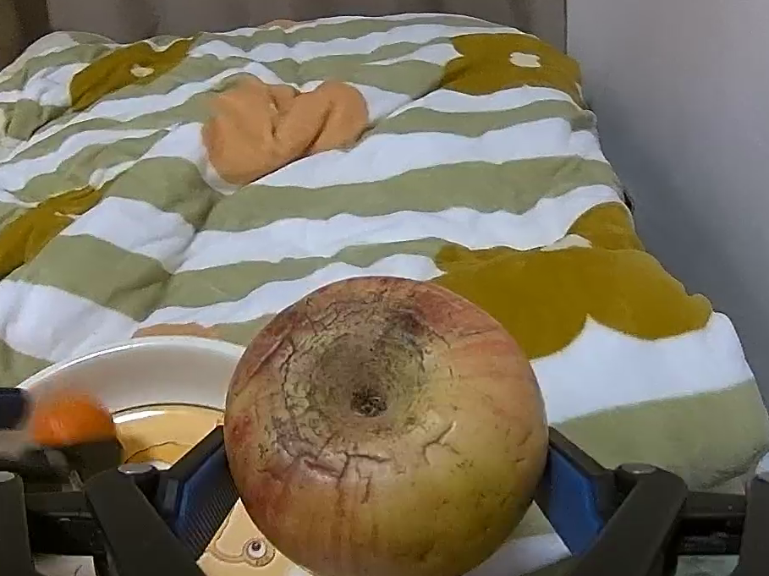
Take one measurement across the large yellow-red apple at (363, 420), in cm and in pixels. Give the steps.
Real span ≈ 6.2 cm
Endpoints: (246, 350), (521, 515)
Span in pixels = sqrt((521 - 246)^2 + (515 - 350)^2) = 321 px
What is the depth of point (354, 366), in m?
0.116
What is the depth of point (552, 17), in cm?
114.7
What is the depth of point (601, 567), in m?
0.067
